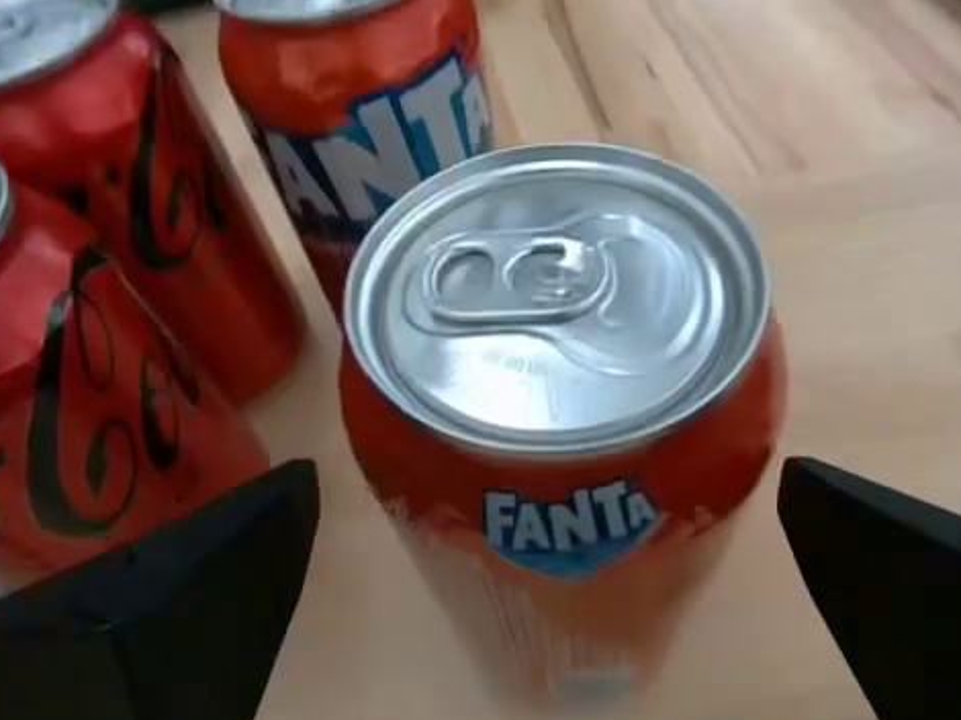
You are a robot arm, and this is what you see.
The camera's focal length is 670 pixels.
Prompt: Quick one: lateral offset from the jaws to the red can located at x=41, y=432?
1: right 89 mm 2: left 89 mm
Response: 2

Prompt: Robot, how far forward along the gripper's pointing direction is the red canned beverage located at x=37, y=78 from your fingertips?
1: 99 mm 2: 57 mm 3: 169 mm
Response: 2

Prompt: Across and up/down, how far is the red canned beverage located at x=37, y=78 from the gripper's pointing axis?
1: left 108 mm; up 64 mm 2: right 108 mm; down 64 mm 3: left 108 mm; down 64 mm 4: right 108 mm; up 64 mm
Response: 1

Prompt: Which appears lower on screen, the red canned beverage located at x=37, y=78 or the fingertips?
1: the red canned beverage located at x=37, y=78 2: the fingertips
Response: 2

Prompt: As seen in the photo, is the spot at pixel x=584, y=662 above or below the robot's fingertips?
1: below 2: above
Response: 1

